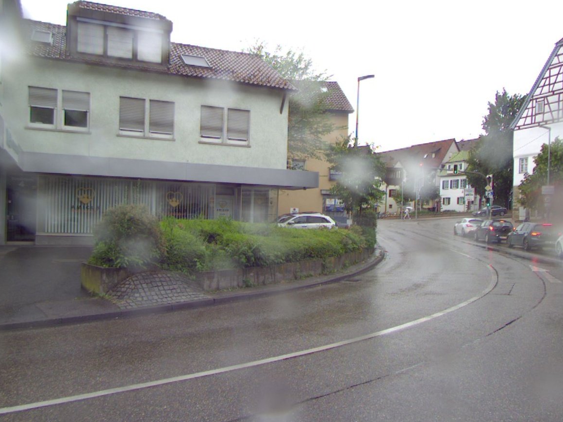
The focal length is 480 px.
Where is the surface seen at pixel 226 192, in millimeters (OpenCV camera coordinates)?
(-2429, -779, 20784)

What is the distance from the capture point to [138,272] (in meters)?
9.17

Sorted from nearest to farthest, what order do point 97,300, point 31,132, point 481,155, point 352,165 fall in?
point 97,300 → point 31,132 → point 352,165 → point 481,155

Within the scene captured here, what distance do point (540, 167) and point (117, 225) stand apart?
42789 millimetres

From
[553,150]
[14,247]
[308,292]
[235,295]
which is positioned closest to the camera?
[235,295]

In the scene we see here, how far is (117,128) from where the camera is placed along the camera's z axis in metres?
18.2

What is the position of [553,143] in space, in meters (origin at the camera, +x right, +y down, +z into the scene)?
(23.76, -5.65, 44.38)

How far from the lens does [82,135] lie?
57.6 ft

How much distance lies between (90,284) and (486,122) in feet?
257

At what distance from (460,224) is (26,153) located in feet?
108

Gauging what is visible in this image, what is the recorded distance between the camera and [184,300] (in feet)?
29.5

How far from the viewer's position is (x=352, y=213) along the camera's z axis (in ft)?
74.2

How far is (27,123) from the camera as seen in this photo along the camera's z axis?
55.1 feet

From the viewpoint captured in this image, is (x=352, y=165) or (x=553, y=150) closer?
(x=352, y=165)

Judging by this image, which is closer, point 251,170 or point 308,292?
point 308,292

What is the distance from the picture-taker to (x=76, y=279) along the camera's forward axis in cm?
966

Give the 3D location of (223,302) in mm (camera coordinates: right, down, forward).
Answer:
(-1296, 1941, 10403)

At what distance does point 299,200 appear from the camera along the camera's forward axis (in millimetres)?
34423

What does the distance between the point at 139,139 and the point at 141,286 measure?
35.4ft

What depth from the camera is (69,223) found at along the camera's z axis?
17.5 metres

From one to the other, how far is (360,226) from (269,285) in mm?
8459

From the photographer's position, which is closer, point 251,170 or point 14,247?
point 14,247

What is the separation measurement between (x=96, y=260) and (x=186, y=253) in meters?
1.88
